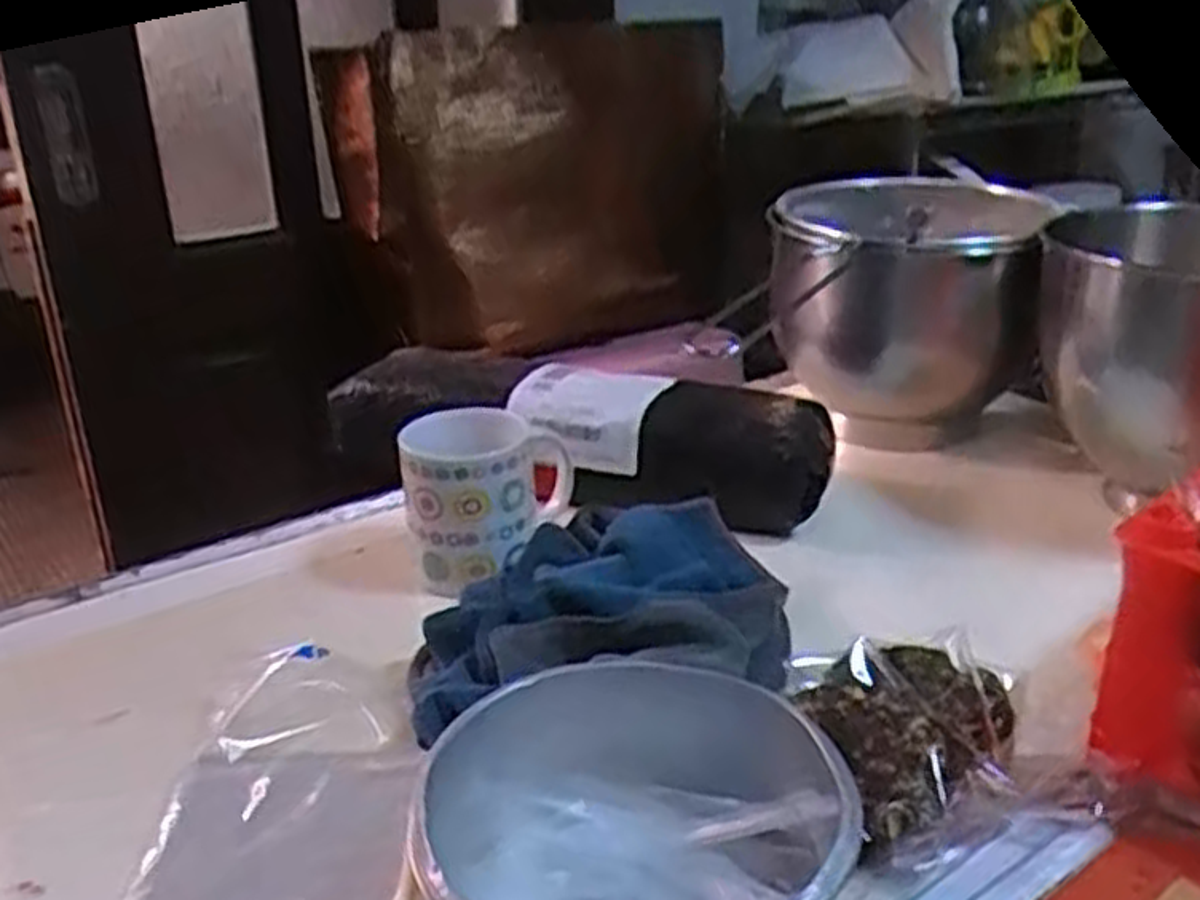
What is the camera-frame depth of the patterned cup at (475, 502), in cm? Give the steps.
Edges: (456, 408), (456, 598)
True size across the view ≈ 12.0 cm
Size in the image = 598 − 408 = 190 px
Focal length ≈ 1110 px
Distance = focal length × true size ÷ size in the image = 1110 × 12.0 ÷ 190 = 70.1 cm
